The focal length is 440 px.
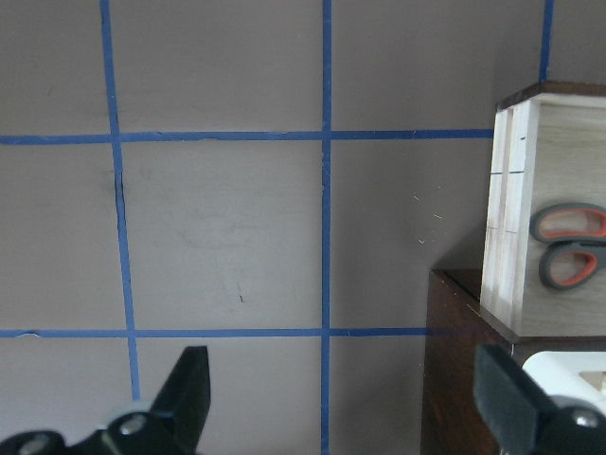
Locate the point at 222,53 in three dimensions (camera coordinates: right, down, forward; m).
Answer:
(-0.096, -0.195, 0.494)

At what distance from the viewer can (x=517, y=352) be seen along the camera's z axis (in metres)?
0.34

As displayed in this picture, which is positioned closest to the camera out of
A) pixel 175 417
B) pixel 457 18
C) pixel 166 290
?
pixel 175 417

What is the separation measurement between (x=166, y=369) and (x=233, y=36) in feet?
1.33

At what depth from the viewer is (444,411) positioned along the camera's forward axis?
1.584 feet

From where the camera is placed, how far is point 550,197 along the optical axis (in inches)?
16.65

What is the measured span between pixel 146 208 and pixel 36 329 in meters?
0.21

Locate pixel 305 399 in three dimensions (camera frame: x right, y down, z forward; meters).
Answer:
(-0.002, 0.217, 0.550)

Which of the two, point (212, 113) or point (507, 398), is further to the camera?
point (212, 113)

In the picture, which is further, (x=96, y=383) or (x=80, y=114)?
(x=96, y=383)

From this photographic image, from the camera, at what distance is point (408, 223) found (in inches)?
20.31

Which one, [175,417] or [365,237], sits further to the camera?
[365,237]

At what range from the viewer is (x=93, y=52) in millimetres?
495

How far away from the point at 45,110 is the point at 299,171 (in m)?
0.30

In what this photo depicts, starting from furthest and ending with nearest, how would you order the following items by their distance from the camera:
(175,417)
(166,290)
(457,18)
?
(166,290)
(457,18)
(175,417)

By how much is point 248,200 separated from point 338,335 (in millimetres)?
197

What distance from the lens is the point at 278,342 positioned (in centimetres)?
53.8

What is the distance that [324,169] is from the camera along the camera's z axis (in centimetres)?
50.9

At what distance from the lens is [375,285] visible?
526 millimetres

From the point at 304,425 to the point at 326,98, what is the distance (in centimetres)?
40.2

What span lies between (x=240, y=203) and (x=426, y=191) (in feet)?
0.72

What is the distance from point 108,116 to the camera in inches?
19.83

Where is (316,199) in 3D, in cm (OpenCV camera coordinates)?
(1.1, -3.2, 51.4)
